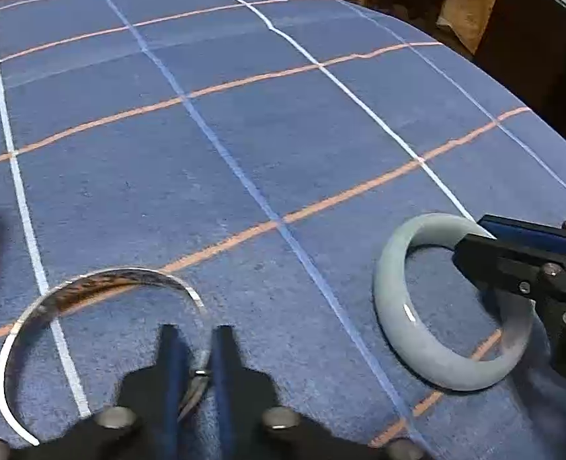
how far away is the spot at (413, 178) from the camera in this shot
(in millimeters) 196 millimeters.
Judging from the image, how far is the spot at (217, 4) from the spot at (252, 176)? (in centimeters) 17.7 centimeters.
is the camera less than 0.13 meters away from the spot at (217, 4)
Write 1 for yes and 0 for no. 0
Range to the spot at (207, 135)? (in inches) 7.3 inches.
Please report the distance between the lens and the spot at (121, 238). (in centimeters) 14.3 centimeters.
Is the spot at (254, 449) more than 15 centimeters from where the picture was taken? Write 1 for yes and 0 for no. 0
